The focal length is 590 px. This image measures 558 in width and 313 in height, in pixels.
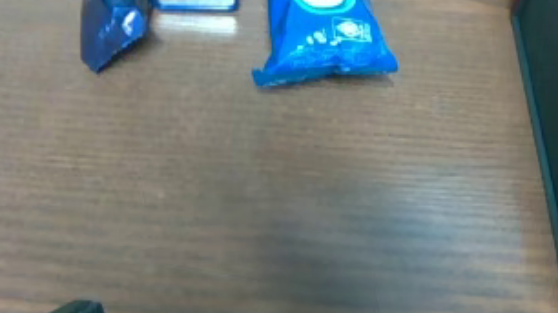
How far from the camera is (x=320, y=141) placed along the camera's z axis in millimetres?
252

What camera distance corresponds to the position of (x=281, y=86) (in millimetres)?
268

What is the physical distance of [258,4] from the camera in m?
0.298

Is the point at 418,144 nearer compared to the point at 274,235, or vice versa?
the point at 274,235

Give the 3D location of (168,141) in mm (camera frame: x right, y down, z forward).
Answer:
(-43, -7, 252)

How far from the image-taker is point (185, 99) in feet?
0.866

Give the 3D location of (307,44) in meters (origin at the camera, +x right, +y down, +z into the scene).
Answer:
(0.012, -0.046, 0.242)

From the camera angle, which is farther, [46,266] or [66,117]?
[66,117]

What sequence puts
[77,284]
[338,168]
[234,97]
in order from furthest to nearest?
1. [234,97]
2. [338,168]
3. [77,284]

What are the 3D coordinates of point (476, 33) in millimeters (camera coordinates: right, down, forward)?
(101, -63, 288)

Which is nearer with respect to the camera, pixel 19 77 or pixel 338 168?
pixel 338 168

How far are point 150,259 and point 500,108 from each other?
0.533 ft

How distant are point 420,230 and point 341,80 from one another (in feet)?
0.265

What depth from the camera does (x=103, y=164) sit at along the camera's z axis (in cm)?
24.6

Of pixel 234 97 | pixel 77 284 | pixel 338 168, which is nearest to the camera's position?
pixel 77 284

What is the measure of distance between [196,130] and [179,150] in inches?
0.46

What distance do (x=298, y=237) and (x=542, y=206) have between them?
0.102 metres

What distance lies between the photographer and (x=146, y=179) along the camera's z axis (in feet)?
0.794

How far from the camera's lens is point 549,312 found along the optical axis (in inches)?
8.19

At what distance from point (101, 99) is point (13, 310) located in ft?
0.299

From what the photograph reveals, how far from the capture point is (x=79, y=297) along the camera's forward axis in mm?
216

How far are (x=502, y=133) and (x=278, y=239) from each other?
0.111 meters

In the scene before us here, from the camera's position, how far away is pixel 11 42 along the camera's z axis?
0.927 ft
